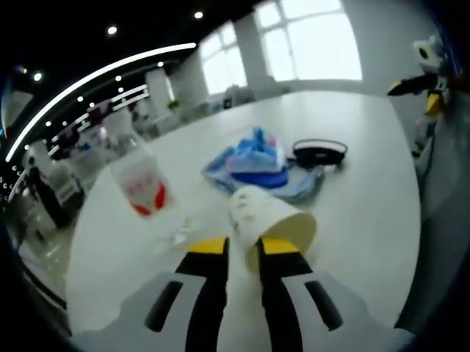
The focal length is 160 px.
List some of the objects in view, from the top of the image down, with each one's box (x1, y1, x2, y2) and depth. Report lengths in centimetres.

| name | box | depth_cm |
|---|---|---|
| clear plastic bottle | [110, 132, 174, 218] | 12.9 |
| black round object | [292, 139, 348, 169] | 31.0 |
| blue cloth | [202, 147, 323, 202] | 21.9 |
| white paper cup | [229, 186, 317, 272] | 12.2 |

